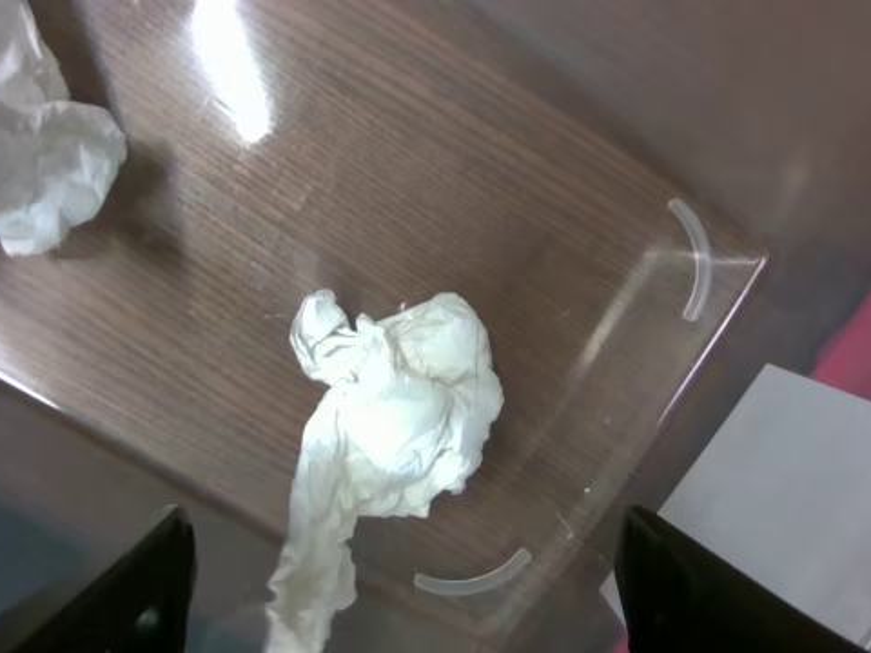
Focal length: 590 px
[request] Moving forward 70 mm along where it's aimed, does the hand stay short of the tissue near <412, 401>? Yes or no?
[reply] no
